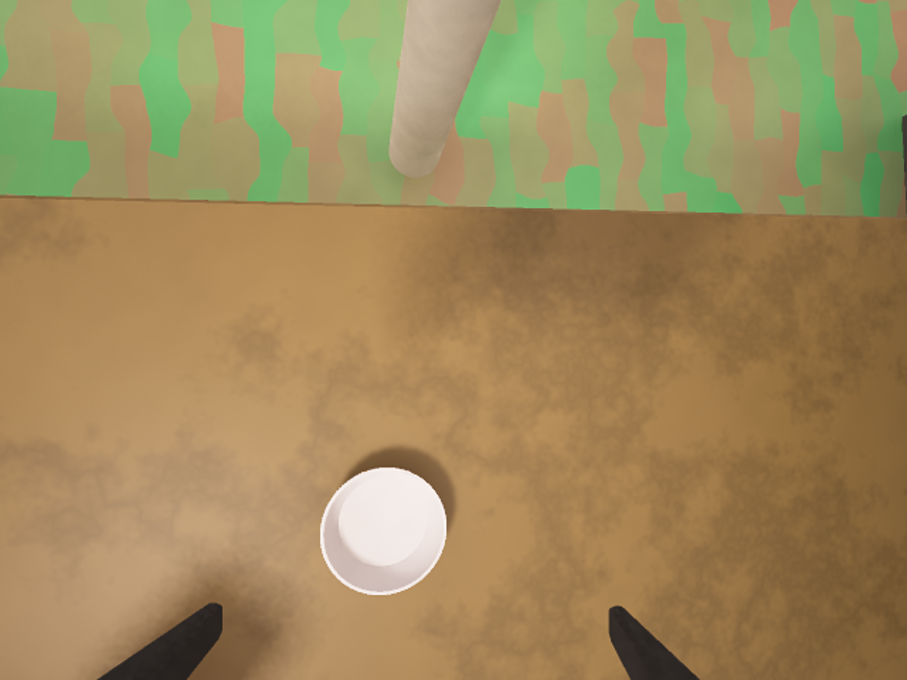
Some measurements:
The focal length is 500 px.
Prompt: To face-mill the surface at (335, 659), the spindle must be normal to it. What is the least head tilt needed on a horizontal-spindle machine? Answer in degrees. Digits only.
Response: 90

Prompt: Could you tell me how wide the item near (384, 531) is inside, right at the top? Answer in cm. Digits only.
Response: 5.5

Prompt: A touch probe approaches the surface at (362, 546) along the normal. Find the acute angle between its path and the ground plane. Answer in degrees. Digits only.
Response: 90

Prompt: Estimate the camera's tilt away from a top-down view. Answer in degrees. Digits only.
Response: 10

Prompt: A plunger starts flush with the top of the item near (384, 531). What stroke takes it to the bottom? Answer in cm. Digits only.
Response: 1.4

